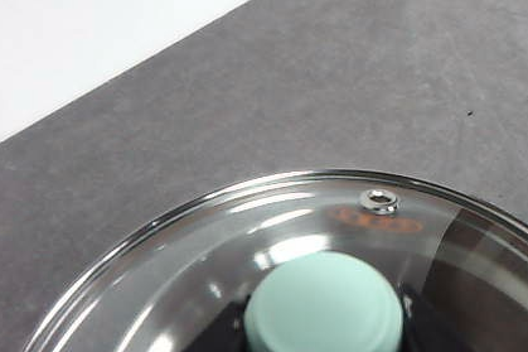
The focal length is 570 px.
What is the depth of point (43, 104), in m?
0.493
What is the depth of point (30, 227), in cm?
40.6
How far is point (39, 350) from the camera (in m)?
0.151
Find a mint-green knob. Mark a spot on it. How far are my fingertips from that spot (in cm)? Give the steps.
Where the fingertips would meet: at (328, 308), depth ~ 12.3 cm
Mint-green knob: at (324, 314), depth ~ 10.6 cm
Forward = object depth - fingertip depth = 10.6 - 12.3 = -1.7 cm
Right of the fingertips ~ -0.1 cm
Down from the fingertips ~ -0.3 cm
Straight-line distance = sqrt(forward**2 + right**2 + down**2) = sqrt((-1.7)**2 + (-0.1)**2 + (-0.3)**2) = 1.7 cm
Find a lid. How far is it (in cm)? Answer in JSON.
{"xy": [526, 308], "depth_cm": 16.1}
